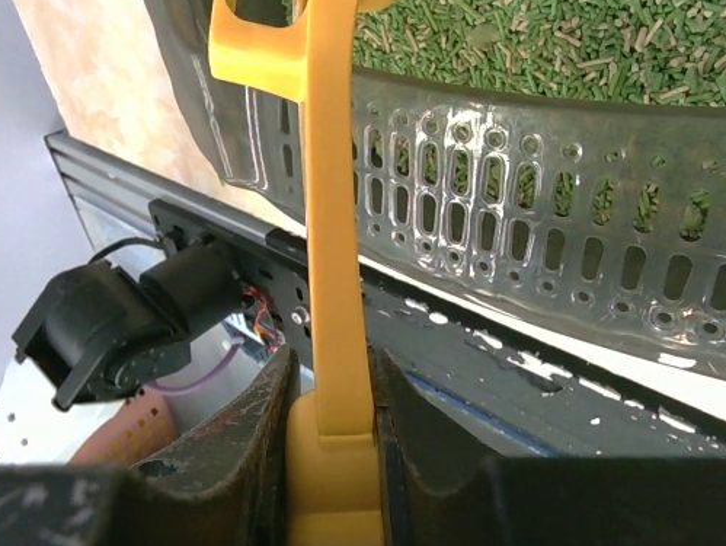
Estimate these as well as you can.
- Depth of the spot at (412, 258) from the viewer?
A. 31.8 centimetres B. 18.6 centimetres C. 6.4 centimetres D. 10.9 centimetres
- B
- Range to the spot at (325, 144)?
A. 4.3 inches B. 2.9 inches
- A
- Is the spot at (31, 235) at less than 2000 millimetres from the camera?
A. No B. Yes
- B
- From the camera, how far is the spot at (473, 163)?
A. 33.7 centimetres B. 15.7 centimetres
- B
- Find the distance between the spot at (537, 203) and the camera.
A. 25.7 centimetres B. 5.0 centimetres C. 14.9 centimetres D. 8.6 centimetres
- C
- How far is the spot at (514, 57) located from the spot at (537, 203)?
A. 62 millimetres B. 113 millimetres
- A
